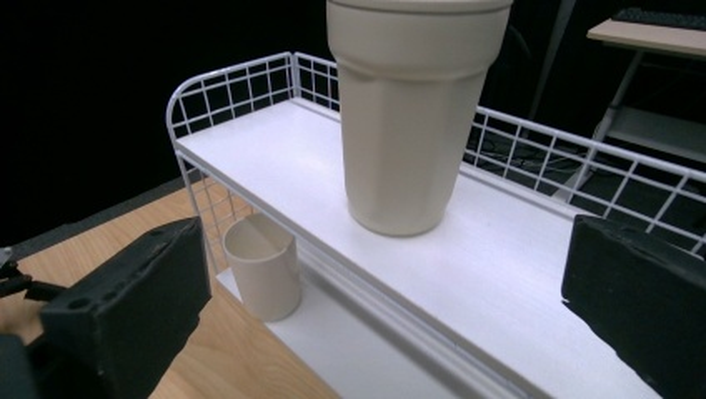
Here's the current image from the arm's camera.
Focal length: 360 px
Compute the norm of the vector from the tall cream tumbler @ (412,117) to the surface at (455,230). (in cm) The distance from the tall cream tumbler @ (412,117) to the surface at (455,230) is 10 centimetres.
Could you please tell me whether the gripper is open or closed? The gripper is open.
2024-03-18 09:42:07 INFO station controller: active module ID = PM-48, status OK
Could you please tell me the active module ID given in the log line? PM-48
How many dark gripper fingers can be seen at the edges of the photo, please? There are two dark gripper fingers.
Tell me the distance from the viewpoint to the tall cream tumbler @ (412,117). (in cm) In this image, the depth of the tall cream tumbler @ (412,117) is roughly 18 centimetres.
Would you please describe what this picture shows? A robot gripper's dark fingers frame a white two-level rack with wire sides, with a tall cream tumbler on its upper shelf and a smaller cream cup on the lower one.
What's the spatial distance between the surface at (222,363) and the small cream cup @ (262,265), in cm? Measured point to point, the surface at (222,363) and the small cream cup @ (262,265) are 12 centimetres apart.
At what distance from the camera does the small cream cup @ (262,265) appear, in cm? From the lens, the small cream cup @ (262,265) is about 33 centimetres away.
